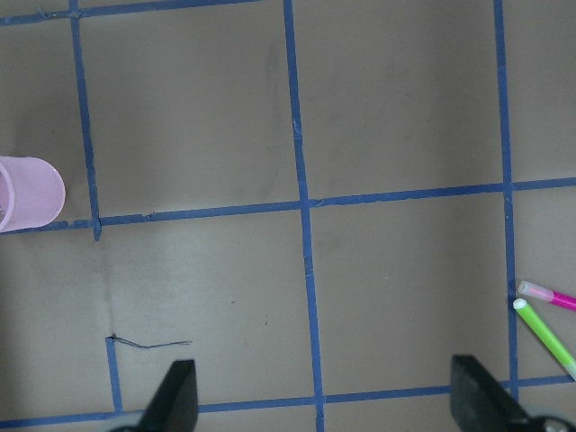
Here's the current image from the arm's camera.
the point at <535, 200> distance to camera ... 49.0 cm.
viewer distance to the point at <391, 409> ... 51.2 cm.
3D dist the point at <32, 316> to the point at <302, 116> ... 40.2 cm.
